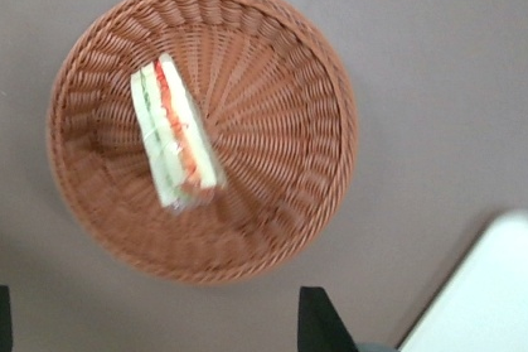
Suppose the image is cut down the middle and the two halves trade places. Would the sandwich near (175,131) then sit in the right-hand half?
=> yes
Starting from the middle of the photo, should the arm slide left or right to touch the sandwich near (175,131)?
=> left
